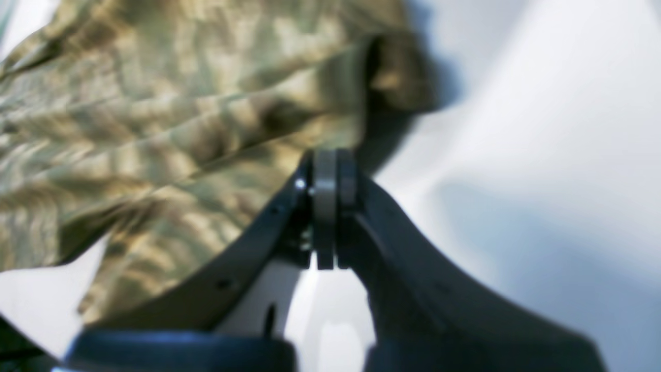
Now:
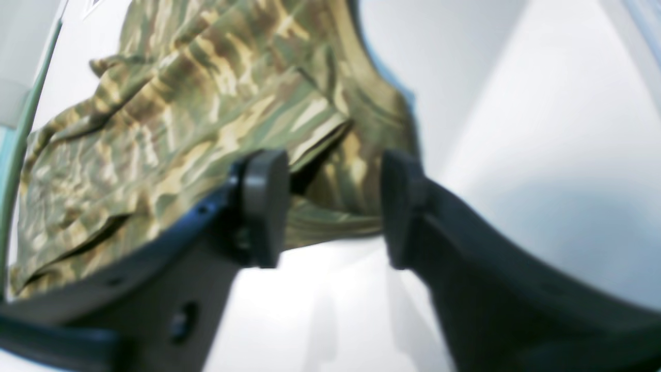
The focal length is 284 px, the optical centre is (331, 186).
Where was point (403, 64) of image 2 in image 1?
out of view
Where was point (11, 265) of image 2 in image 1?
out of view
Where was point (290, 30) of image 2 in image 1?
out of view
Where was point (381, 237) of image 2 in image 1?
hidden
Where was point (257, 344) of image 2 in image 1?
hidden
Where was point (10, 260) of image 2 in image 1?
out of view
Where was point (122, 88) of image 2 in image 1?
[76, 3]
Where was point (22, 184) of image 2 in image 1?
out of view
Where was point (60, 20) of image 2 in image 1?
out of view
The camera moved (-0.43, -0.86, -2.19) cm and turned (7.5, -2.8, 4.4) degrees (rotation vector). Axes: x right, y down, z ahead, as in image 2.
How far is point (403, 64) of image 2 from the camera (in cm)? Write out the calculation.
Match in image 1: out of view, so can't triangulate
Depth ≈ 19.9 cm
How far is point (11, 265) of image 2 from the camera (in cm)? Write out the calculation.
Match in image 1: out of view, so can't triangulate
Depth ≈ 44.0 cm
